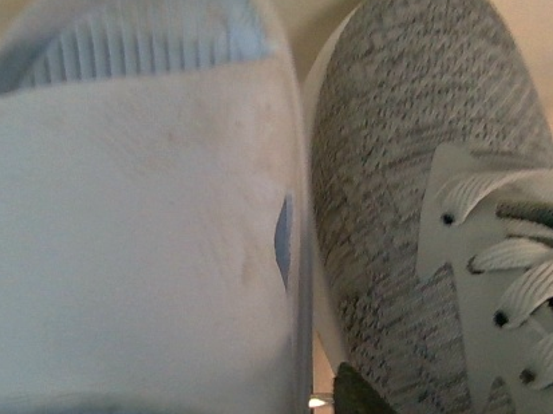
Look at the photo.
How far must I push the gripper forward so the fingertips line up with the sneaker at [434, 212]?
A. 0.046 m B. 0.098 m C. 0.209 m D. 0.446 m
A

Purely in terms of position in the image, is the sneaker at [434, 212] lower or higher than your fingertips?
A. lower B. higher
B

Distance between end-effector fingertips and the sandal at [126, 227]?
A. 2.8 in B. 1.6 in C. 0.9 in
B

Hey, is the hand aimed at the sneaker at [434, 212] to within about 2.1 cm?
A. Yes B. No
B

